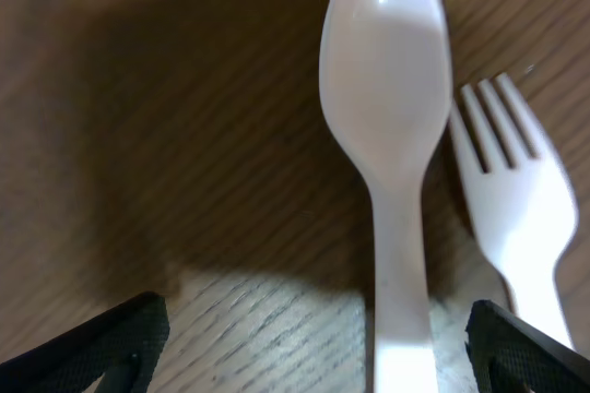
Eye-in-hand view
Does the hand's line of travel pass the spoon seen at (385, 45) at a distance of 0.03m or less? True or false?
false
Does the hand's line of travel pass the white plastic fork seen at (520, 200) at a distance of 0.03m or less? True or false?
false
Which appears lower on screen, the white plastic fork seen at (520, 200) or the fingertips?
the fingertips
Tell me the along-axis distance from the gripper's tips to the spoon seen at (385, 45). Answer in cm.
2.2
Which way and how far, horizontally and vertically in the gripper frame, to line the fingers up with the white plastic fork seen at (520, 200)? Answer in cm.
right by 5.5 and up by 3.1
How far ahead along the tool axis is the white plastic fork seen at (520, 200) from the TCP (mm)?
13
